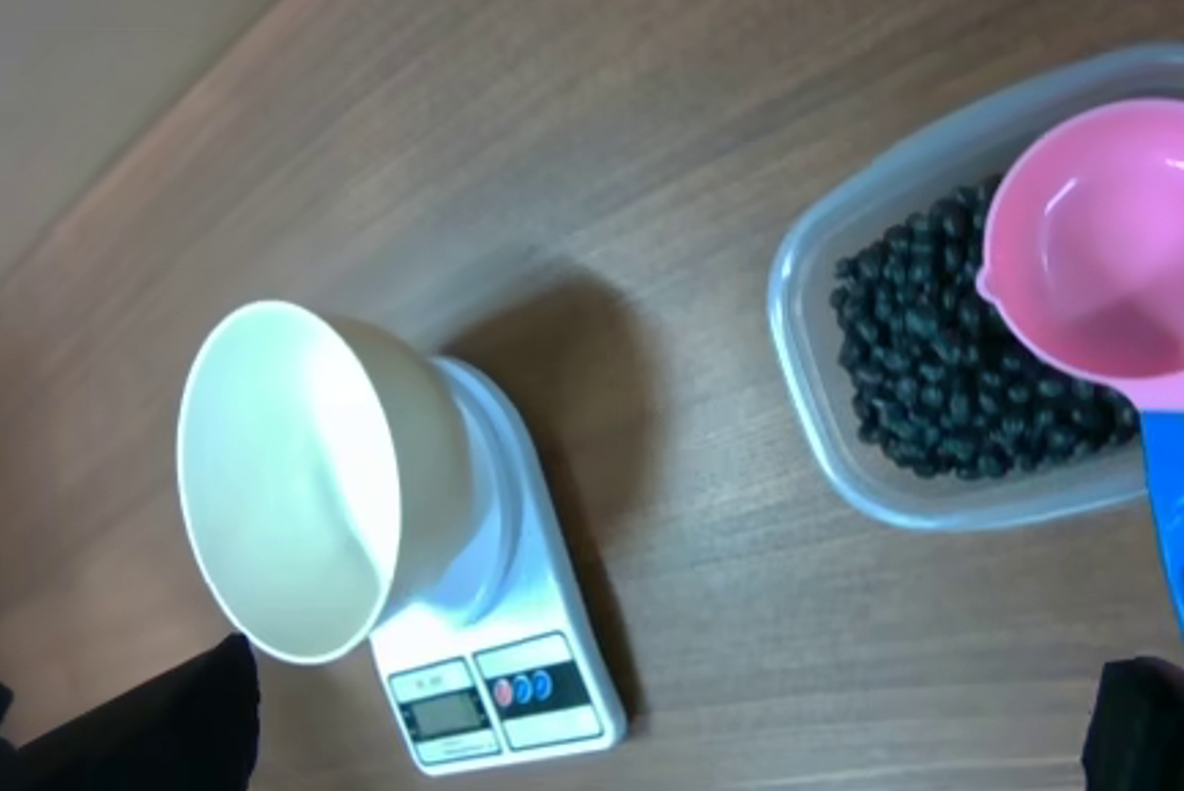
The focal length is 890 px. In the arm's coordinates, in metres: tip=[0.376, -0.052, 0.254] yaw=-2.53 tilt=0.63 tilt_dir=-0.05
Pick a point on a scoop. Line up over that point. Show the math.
Scoop: at (1149, 209)
Where the gripper would land: (1029, 453)
Offset right in the picture ~ 0.033 m
Offset up in the picture ~ 0.073 m
Picture right, in the arm's axes = (cos(yaw), sin(yaw)) = (cos(-2.53), sin(-2.53)) = (-0.819, -0.574)
Picture up, in the arm's axes = (-sin(yaw), cos(yaw)) = (0.574, -0.819)
Move = offset right * picture right + offset up * picture up = 0.033 * (-0.819, -0.574) + 0.073 * (0.574, -0.819) = (0.015, -0.079) m
Target = tip + move = (0.376, -0.052) + (0.015, -0.079) = (0.391, -0.131) m
Distance to move = sqrt(0.015**2 + (-0.079)**2) = 0.080 m
Lined up before the move (within 0.02 m)? 0.080 >= 0.02, so no
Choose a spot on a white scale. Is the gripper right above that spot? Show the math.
White scale: at (488, 652)
Where the gripper would land: (1029, 453)
Offset right in the picture ~ -0.265 m
Offset up in the picture ~ -0.128 m
Picture right, in the arm's axes = (cos(yaw), sin(yaw)) = (cos(-2.53), sin(-2.53)) = (-0.819, -0.574)
Picture up, in the arm's axes = (-sin(yaw), cos(yaw)) = (0.574, -0.819)
Move = offset right * picture right + offset up * picture up = -0.265 * (-0.819, -0.574) + (-0.128) * (0.574, -0.819) = (0.144, 0.257) m
Target = tip + move = (0.376, -0.052) + (0.144, 0.257) = (0.520, 0.205) m
Distance to move = sqrt(0.144**2 + 0.257**2) = 0.295 m
Lined up (within 0.02 m)? 0.295 >= 0.02, so no
